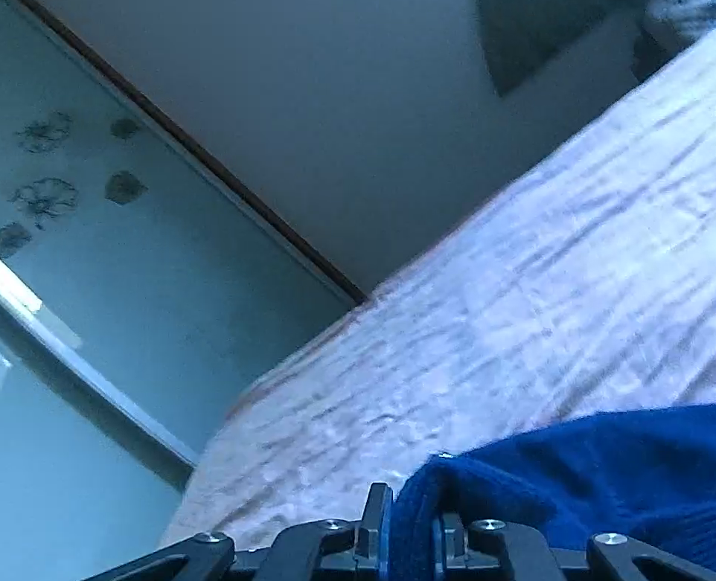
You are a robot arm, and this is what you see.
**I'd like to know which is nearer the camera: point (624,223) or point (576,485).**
Point (576,485)

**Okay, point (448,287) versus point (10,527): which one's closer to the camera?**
Point (448,287)

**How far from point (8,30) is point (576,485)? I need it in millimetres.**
1865 mm

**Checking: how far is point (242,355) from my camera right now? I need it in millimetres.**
1321 mm

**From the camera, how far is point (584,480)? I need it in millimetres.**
190 mm

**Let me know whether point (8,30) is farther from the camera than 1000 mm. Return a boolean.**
True

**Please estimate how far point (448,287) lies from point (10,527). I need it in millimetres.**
849 mm

